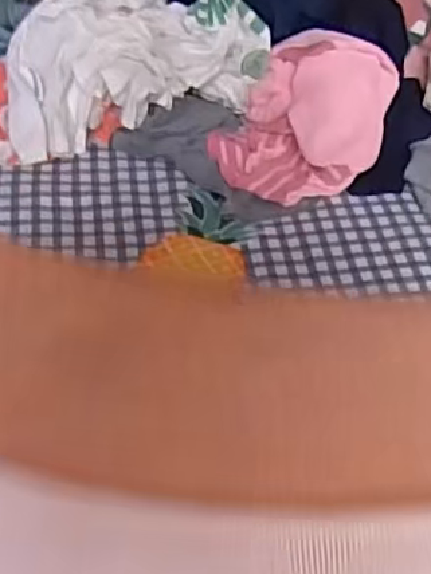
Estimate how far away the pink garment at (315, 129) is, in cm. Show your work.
Opposite edges: (369, 42), (257, 197)
Actual size ≈ 22.9 cm
Size in the image = √((369 - 257)² + (197 - 42)²) = 191 px
Focal length ≈ 760 px
Depth = focal length · actual size / size in the image = 760 · 22.9 / 191 = 91.1 cm
